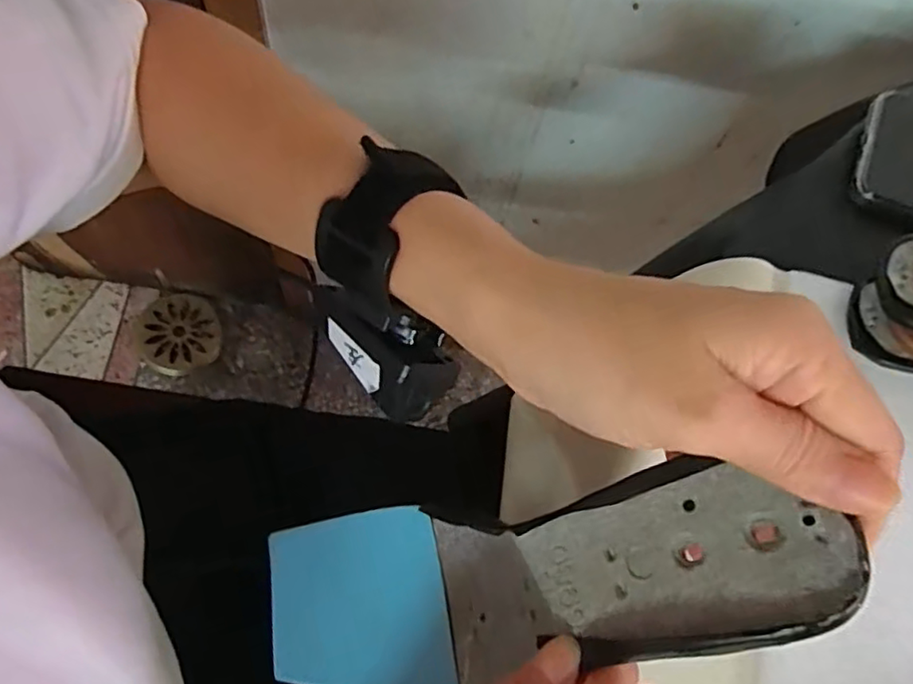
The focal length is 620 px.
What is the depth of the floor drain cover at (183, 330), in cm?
104.8
